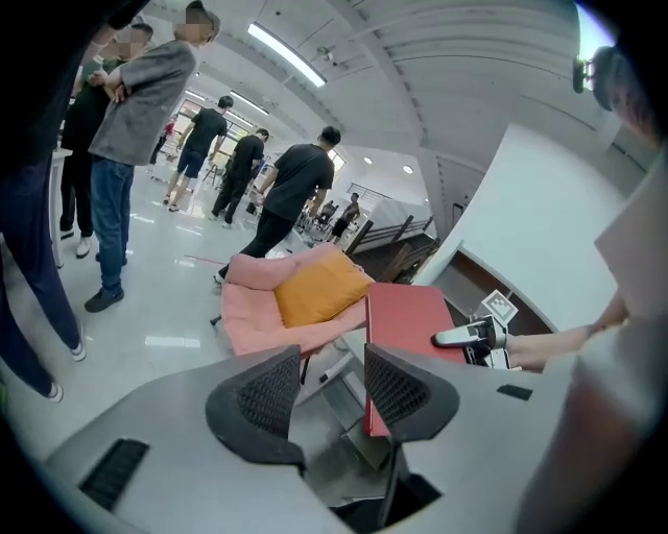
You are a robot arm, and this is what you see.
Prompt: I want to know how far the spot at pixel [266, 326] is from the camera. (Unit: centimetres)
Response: 75.7 cm

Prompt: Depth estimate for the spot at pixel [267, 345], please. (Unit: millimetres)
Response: 481 mm

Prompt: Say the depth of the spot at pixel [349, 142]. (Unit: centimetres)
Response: 289.6 cm

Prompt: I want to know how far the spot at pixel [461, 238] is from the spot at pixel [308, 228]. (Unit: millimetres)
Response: 4174 mm

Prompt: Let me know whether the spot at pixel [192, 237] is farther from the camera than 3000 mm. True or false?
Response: False

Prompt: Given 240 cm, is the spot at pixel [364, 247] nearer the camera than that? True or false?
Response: False

